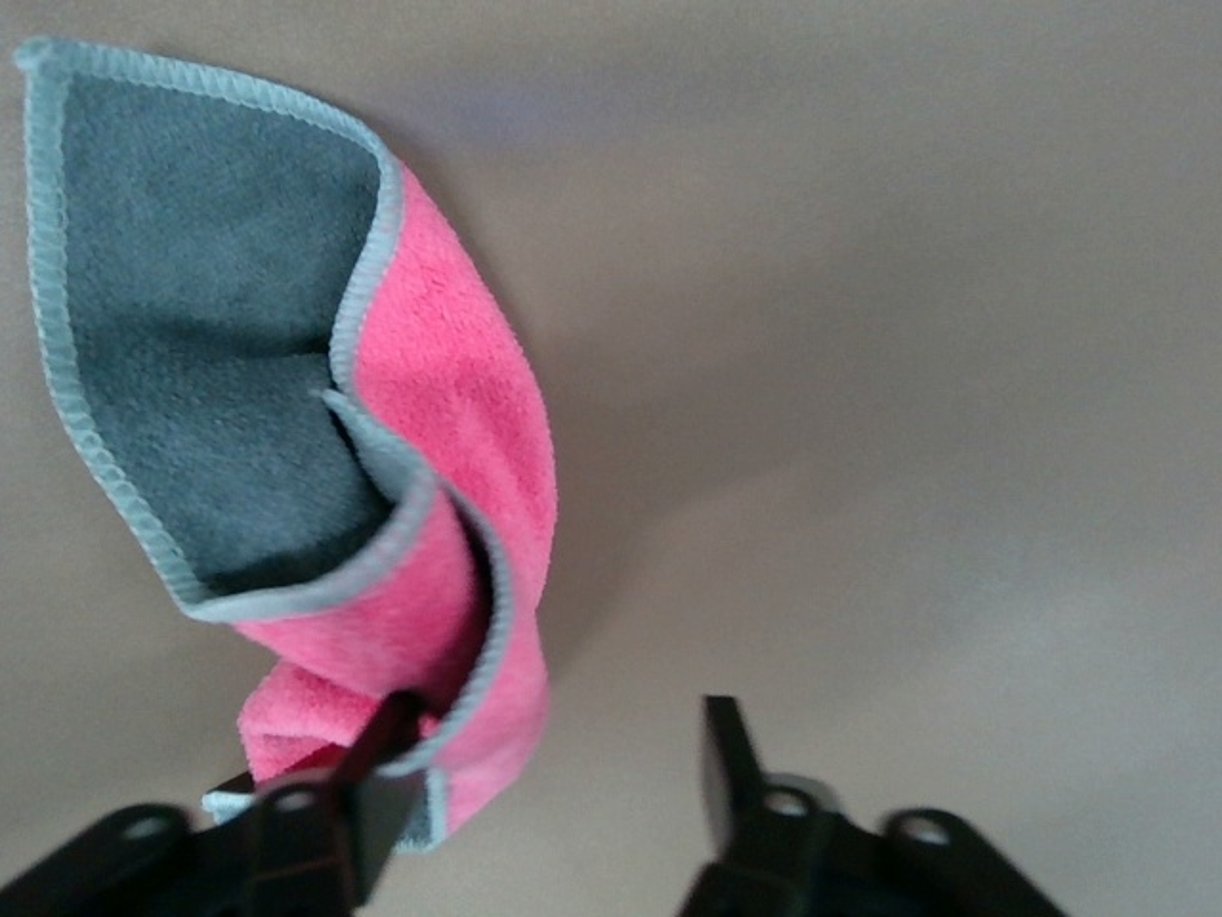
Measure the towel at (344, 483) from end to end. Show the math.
Actual span ≈ 18.1 cm
Edge pixels: (110, 49), (506, 784)
Span in pixels = √((506 - 110)² + (784 - 49)²) = 835 px
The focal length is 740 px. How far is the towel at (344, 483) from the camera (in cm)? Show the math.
Depth = focal length × actual span / span in pixels = 740 × 18.1 / 835 = 16.0 cm
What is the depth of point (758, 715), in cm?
27.7
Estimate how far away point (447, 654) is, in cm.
15.1
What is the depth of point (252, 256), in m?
0.170
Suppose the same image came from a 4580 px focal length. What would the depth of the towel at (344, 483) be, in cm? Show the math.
Depth = focal length × actual span / span in pixels = 4580 × 18.1 / 835 = 99.3 cm
